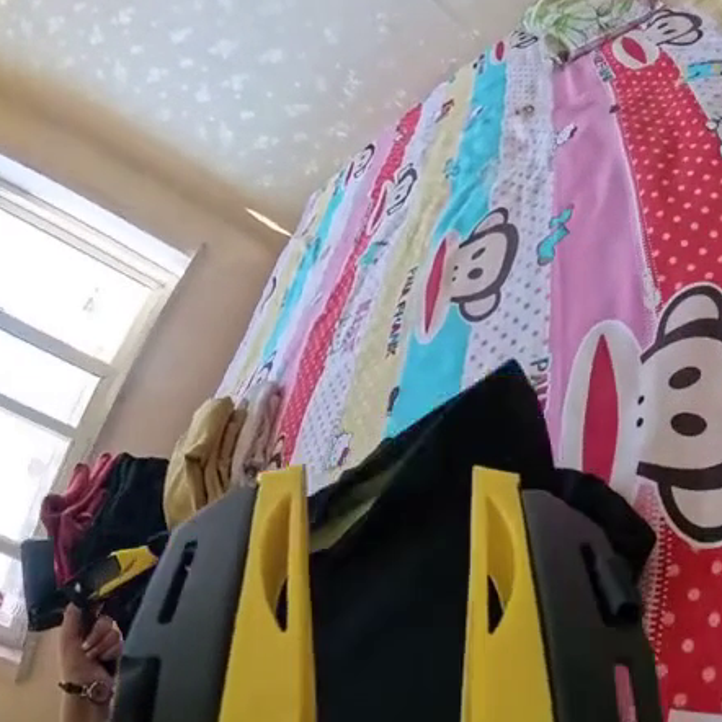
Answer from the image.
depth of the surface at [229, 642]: 0.064 metres
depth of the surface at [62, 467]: 1.464 metres
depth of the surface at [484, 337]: 0.485 metres
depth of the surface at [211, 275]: 1.873 metres
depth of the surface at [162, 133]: 1.685 metres
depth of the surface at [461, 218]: 0.668 metres
